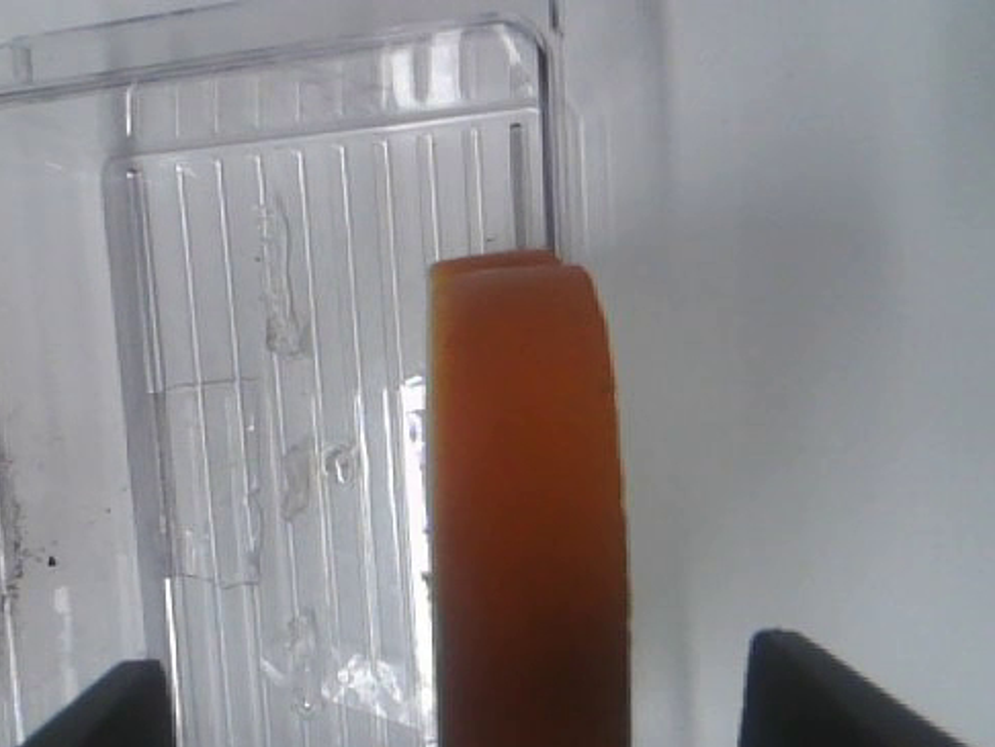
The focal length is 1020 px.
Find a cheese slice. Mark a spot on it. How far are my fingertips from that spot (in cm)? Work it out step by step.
Where the fingertips would meet: pixel (439, 718), depth ≈ 12.0 cm
Cheese slice: pixel (527, 512), depth ≈ 10.2 cm
Ahead = object depth - fingertip depth = 10.2 - 12.0 = -1.8 cm
Right of the fingertips ≈ 0.9 cm
Down from the fingertips ≈ -2.5 cm
Straight-line distance = sqrt(ahead^2 + right^2 + down^2) = sqrt((-1.8)^2 + 0.9^2 + (-2.5)^2) = 3.2 cm
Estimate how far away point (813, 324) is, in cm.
22.0
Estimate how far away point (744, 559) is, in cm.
23.0
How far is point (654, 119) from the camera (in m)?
0.225
